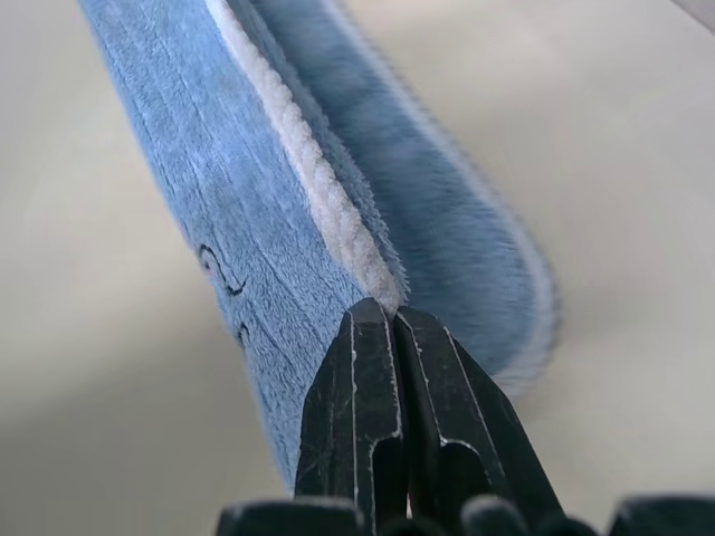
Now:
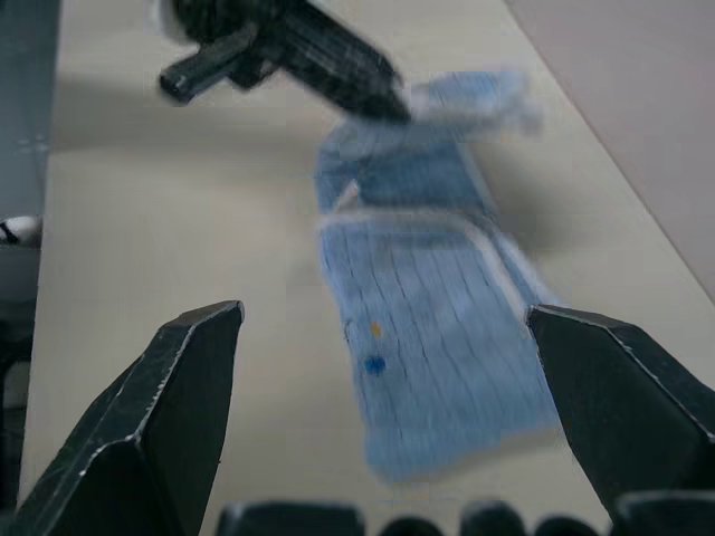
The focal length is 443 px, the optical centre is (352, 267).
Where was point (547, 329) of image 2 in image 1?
on the gripper
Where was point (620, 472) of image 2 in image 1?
on the gripper
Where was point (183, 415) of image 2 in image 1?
on the gripper
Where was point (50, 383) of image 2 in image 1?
out of view
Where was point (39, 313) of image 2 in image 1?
out of view
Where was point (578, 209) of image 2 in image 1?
out of view
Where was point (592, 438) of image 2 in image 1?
on the gripper
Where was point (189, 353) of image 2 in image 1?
on the gripper
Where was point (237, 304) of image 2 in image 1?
on the gripper
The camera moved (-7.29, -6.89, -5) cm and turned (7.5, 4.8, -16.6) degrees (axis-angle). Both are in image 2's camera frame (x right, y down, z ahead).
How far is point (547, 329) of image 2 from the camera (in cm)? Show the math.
In image 1: it moves with the camera, so can't triangulate
Estimated depth ≈ 9.4 cm
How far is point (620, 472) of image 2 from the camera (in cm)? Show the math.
In image 1: it moves with the camera, so can't triangulate
Estimated depth ≈ 7.1 cm
